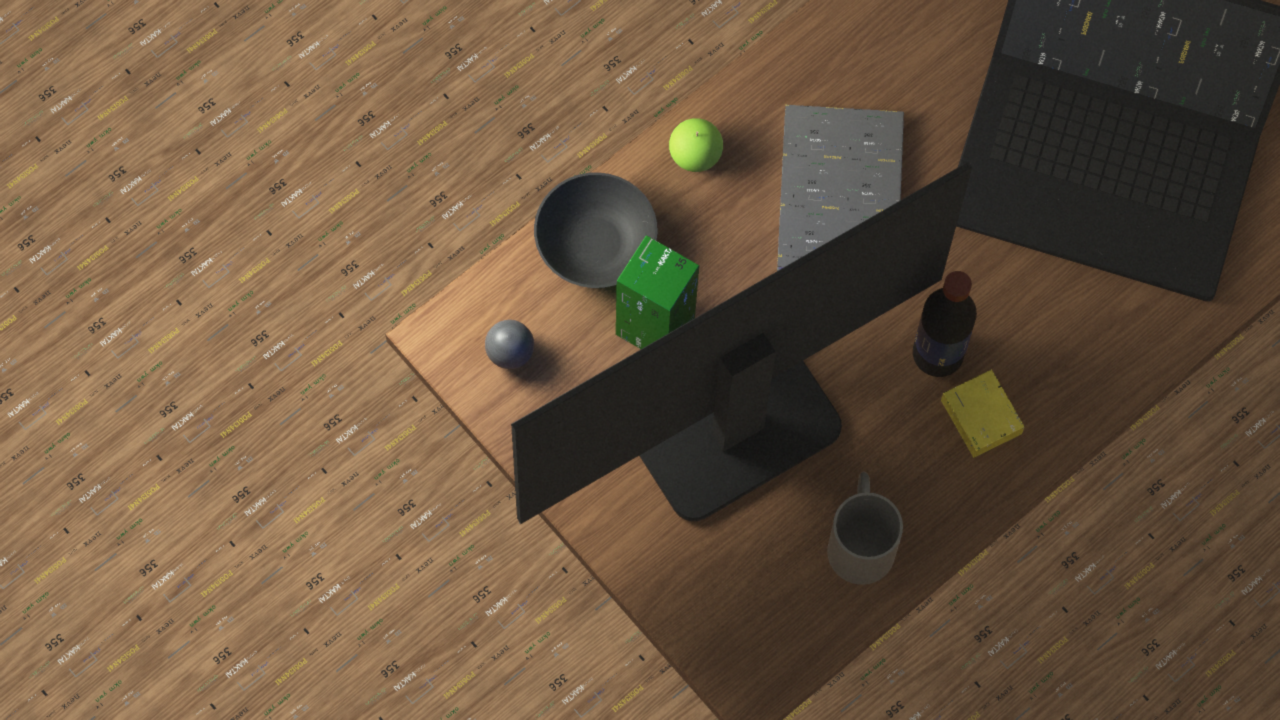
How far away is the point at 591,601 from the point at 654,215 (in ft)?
2.94

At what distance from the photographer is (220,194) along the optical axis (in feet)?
16.75

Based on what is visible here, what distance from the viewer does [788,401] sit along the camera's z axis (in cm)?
414.4

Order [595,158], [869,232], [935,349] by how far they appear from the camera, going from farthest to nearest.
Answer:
1. [595,158]
2. [935,349]
3. [869,232]

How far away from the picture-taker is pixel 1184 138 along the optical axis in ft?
13.96

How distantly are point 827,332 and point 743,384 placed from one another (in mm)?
161

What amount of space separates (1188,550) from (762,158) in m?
1.06

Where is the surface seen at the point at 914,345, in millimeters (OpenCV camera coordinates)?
(314, -17, 4153)

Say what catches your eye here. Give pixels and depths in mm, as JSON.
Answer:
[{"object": "book", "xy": [835, 173], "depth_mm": 4231}, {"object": "mug", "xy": [864, 536], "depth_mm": 4100}]

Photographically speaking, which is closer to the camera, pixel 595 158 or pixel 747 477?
pixel 747 477

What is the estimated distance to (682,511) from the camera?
410.0cm

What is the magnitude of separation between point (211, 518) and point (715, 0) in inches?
41.06

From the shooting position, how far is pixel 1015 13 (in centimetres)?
422.2

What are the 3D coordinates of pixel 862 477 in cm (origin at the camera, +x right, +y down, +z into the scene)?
(24.8, 13.1, 403.6)

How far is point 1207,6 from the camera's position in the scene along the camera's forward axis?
4.13 metres

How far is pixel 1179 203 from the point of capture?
13.871 ft

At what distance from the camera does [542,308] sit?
4187 mm

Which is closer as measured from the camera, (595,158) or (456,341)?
(456,341)
